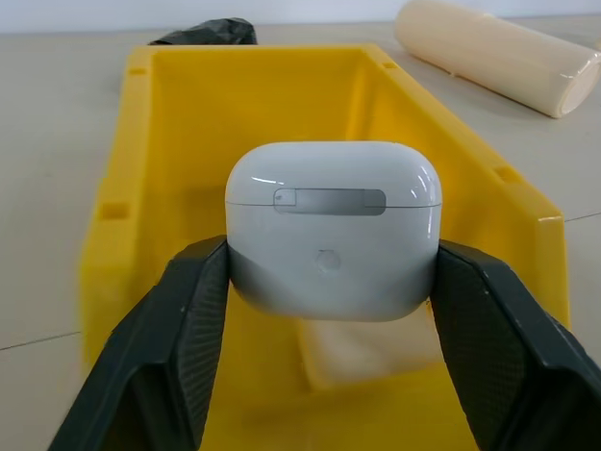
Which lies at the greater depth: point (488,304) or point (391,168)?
point (391,168)

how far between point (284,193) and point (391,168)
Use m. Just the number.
0.026

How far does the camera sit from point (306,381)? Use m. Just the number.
0.148

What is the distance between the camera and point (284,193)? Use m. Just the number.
0.090

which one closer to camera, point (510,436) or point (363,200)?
point (510,436)

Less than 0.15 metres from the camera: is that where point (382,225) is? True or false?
True.

